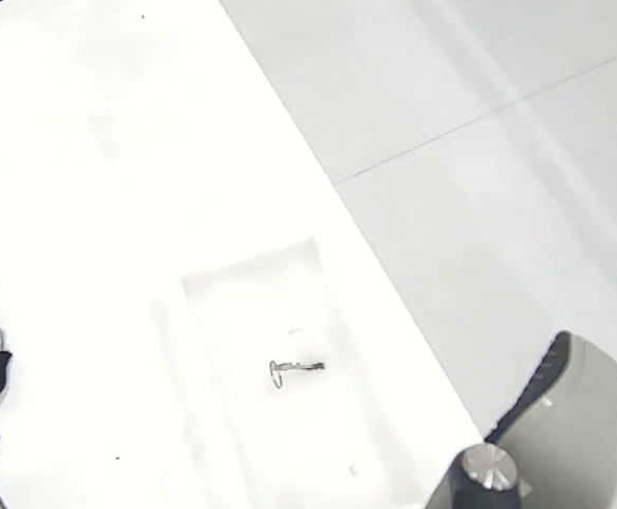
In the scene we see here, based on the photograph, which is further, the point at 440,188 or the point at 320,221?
the point at 440,188

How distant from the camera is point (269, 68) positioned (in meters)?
1.254

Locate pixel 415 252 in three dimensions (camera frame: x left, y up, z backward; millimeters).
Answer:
(-223, 0, -1125)

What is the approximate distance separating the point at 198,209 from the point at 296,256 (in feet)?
0.372

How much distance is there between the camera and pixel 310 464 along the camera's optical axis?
0.404 meters

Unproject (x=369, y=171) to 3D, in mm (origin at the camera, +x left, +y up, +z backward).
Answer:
(-128, 181, -1183)

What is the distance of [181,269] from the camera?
0.469m

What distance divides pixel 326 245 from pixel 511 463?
1.242 ft

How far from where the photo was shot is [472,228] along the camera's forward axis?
116.9 cm

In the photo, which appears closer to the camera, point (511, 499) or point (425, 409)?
point (511, 499)

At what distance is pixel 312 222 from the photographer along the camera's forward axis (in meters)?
0.495

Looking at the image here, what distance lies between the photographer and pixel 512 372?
1.054m

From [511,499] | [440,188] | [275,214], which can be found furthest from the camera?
[440,188]

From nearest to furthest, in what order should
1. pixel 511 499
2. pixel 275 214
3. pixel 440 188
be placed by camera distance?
pixel 511 499
pixel 275 214
pixel 440 188

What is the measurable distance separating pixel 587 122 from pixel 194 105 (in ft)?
3.716

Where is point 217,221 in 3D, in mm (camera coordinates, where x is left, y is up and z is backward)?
(92, 31, -488)

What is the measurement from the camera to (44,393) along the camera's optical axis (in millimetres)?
414

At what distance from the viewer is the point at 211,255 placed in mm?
476

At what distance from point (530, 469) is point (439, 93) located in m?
1.307

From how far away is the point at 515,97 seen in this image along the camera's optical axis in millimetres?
1323

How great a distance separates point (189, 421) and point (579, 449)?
38.3cm

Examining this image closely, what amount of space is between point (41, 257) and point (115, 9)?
11.92 inches

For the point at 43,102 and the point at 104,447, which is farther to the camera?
the point at 43,102
